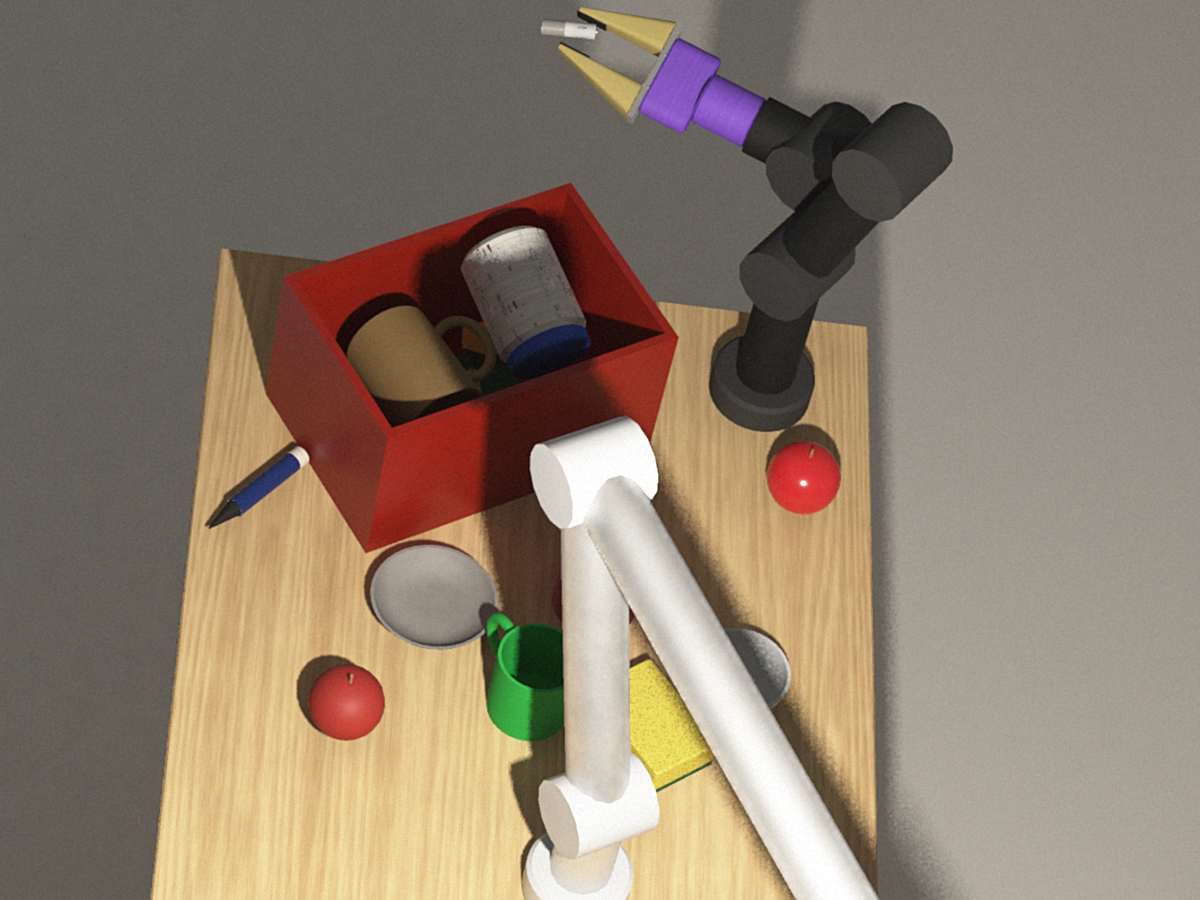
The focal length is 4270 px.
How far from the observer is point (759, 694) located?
3.287 meters

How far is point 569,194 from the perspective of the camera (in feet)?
12.960

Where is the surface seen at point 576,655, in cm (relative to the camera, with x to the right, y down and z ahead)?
(-1.9, 16.7, 346.6)

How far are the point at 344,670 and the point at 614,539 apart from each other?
46.0cm

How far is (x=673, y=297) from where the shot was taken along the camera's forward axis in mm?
5202

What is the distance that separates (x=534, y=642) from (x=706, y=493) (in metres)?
0.285

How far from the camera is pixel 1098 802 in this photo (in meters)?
4.838

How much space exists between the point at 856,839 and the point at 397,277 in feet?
2.184

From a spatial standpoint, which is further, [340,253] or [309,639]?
[340,253]

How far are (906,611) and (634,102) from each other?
4.006 ft

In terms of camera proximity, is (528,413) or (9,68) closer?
(528,413)

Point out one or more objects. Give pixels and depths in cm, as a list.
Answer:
- battery (569, 29): 391.6 cm
- sponge (663, 728): 376.3 cm

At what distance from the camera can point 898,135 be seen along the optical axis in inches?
146.38

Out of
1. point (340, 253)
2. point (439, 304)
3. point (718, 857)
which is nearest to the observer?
point (718, 857)

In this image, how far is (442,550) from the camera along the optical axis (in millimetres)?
3861

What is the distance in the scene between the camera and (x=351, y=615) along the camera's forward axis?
382.8 cm

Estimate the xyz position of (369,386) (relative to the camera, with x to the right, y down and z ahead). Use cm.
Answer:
(-20.9, -5.7, 386.9)

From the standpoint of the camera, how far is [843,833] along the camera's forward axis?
376.6 cm
